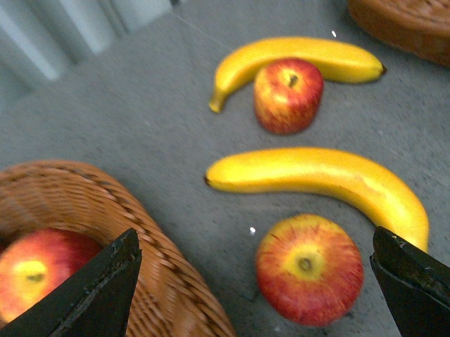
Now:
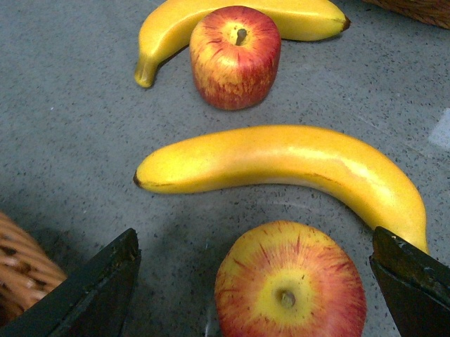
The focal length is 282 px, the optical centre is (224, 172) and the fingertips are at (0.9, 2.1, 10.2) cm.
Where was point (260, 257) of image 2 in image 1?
[289, 233]
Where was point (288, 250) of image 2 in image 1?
[310, 231]
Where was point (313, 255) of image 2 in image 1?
[327, 236]
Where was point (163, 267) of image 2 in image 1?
[218, 245]
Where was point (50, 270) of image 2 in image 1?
[153, 225]
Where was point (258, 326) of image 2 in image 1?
[283, 276]
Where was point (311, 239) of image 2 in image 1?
[327, 226]
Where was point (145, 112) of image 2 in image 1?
[215, 131]
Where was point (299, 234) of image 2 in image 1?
[319, 222]
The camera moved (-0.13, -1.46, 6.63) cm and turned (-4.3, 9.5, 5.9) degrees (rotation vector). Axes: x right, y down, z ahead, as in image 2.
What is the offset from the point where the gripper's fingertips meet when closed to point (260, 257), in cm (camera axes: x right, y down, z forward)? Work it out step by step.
Same point in image 1: (289, 233)
Lens distortion: small
Without the rotation = (289, 233) rotated by (4.3, -9.5, -5.9) degrees = (245, 206)
Shift in y = 206 − 257 = -51 px
Pixels from centre = 206 − 172 = 34 px
Depth = (focal length × move down − pixels from centre × move ahead) ÷ shift = (282 × (-1.46) − 34 × 6.63) ÷ (-51) = (-411.72 − 225.42) ÷ (-51) = -637.14 ÷ (-51) = 12.5 cm
Right of the camera = (x − centre x) × depth ÷ focal length = (260 − 224) × 12.5 ÷ 282 = 1.6 cm
Down from the camera = (y − centre y) × depth ÷ focal length = (257 − 172) × 12.5 ÷ 282 = 3.8 cm
From the fingertips = (right, down, depth) − fingertips = (1.6, 3.8, 12.5) − (0.9, 2.1, 10.2) = (0.7, 1.7, 2.3) cm
Between the fingers? no
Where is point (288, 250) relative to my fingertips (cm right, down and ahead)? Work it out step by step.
Same point in image 1: (310, 231)
Lens distortion: small
Without the rotation = (310, 231) rotated by (4.3, -9.5, -5.9) degrees = (265, 201)
Shift in y = 201 − 250 = -49 px
Pixels from centre = 201 − 172 = 29 px
Depth = (focal length × move down − pixels from centre × move ahead) ÷ shift = (282 × (-1.46) − 29 × 6.63) ÷ (-49) = (-411.72 − 192.27) ÷ (-49) = -603.99 ÷ (-49) = 12.3 cm
Right of the camera = (x − centre x) × depth ÷ focal length = (288 − 224) × 12.3 ÷ 282 = 2.8 cm
Down from the camera = (y − centre y) × depth ÷ focal length = (250 − 172) × 12.3 ÷ 282 = 3.4 cm
From the fingertips = (right, down, depth) − fingertips = (2.8, 3.4, 12.3) − (0.9, 2.1, 10.2) = (1.9, 1.3, 2.1) cm
Between the fingers? no
